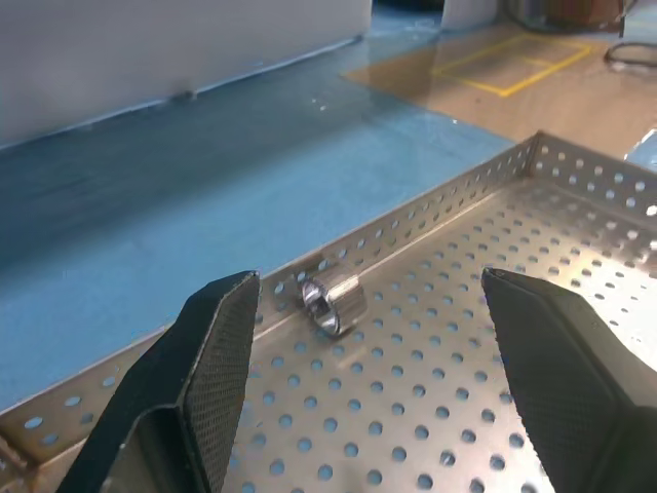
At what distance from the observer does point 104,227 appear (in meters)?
0.292

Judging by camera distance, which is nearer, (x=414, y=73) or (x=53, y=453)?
(x=53, y=453)

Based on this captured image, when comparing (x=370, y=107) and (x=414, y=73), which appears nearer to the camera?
(x=370, y=107)

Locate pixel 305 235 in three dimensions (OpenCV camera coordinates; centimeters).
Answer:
(-1.7, -0.9, 28.3)

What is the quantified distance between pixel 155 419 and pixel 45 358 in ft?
0.644

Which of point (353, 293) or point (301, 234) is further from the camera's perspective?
point (301, 234)

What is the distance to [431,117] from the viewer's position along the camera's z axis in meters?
0.437

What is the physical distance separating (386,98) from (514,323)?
439mm

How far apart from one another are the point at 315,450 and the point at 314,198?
0.193 metres

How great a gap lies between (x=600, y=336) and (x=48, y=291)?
0.281m

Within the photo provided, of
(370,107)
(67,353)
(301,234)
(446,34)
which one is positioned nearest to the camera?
(67,353)

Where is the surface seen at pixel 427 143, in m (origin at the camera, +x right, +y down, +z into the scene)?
(0.096, -0.103, 0.389)

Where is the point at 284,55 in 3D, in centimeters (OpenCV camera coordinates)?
(-6.4, -27.6, 56.8)

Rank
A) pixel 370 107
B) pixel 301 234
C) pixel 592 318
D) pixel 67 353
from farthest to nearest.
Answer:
pixel 370 107 > pixel 301 234 > pixel 67 353 > pixel 592 318

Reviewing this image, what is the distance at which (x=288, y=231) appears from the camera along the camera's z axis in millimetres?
286

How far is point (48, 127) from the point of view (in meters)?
0.402

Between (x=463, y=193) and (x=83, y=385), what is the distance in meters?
0.260

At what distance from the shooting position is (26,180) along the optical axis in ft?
1.130

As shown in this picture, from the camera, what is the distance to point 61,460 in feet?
0.538

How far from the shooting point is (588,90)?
499 millimetres

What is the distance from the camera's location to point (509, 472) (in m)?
0.165

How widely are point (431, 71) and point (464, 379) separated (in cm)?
48.0

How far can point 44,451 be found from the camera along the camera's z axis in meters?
0.161
